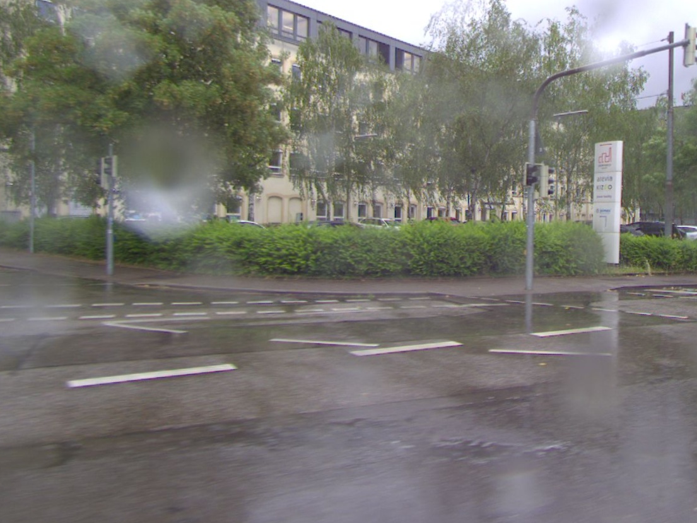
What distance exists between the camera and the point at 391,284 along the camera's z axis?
14.6 m

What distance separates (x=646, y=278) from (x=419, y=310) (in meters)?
6.57

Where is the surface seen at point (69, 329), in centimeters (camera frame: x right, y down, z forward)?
(-375, 87, 935)

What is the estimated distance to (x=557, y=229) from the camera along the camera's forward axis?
60.5ft

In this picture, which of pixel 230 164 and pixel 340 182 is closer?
pixel 230 164

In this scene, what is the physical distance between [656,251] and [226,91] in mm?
14714

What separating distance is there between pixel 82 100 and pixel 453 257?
11.6m

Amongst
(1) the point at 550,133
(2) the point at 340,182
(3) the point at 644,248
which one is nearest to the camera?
(3) the point at 644,248

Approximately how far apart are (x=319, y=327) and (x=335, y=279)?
4.58 feet

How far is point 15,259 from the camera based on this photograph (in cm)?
2260

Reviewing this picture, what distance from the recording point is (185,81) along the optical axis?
59.0ft

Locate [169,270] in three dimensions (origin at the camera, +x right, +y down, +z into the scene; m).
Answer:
(-4.88, 0.23, 18.51)

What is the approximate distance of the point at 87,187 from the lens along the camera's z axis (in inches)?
1206

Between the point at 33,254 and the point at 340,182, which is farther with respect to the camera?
the point at 340,182

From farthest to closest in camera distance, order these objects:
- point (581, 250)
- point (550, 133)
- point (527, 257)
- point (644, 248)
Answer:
point (550, 133)
point (644, 248)
point (581, 250)
point (527, 257)

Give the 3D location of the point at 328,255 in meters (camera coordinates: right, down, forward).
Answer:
(-0.47, -0.17, 16.40)

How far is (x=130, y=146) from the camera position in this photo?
61.6 feet

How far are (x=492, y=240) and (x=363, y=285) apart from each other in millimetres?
4529

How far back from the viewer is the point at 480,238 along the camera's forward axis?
16914 mm

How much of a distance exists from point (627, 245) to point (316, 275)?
11.4 meters

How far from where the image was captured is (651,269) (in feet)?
63.4

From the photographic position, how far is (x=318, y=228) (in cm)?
1664

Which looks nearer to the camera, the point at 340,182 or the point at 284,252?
the point at 284,252
